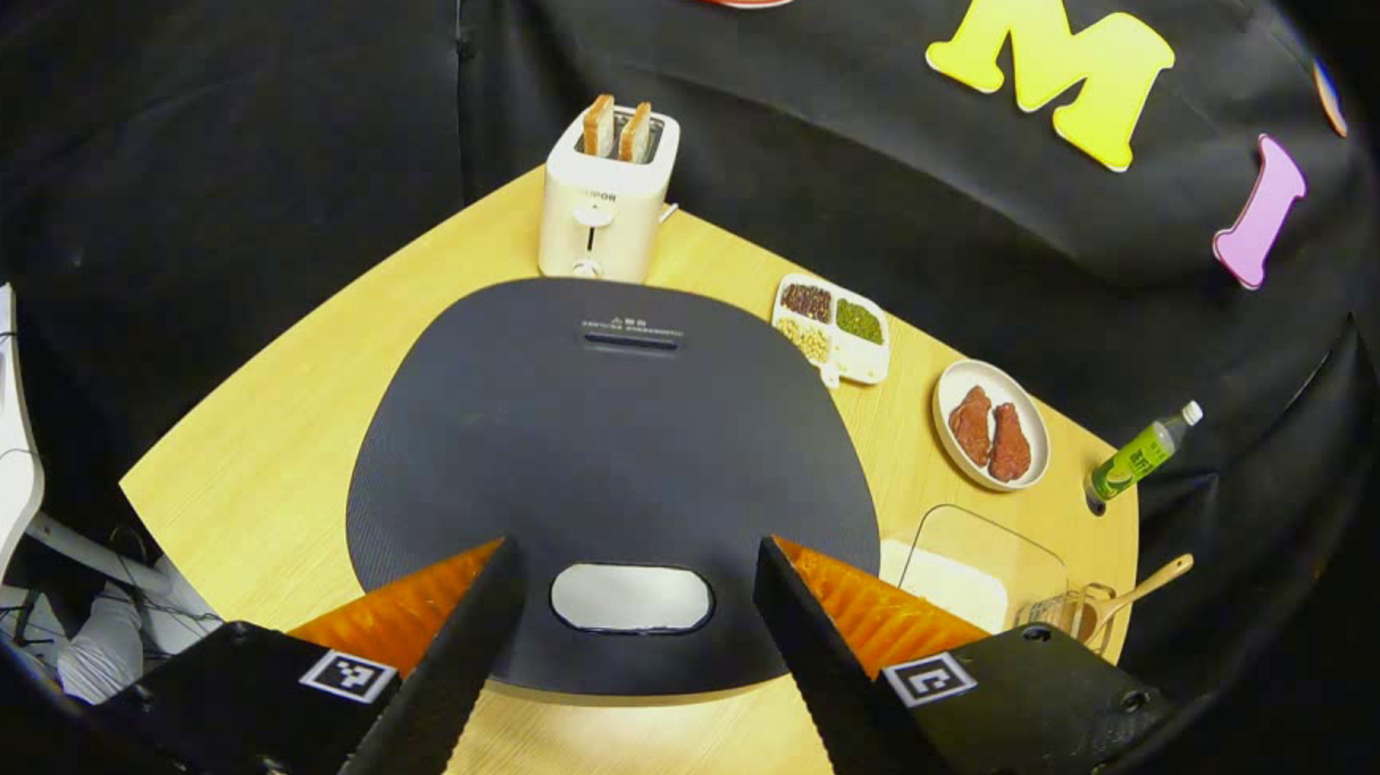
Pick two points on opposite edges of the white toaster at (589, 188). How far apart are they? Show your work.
Actual size ≈ 11.8 cm
Opposite edges: (544, 179), (663, 203)
Size in pixels = √((663 - 544)² + (203 - 179)²) = 121 px
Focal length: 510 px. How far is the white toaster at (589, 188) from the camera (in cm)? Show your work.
Distance from the camera = focal length × actual size / size in pixels = 510 × 11.8 / 121 = 49.7 cm
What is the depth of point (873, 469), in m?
0.455
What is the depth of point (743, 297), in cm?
59.7
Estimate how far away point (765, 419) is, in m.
0.246
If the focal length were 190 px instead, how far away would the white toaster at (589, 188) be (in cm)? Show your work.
Distance from the camera = focal length × actual size / size in pixels = 190 × 11.8 / 121 = 18.5 cm
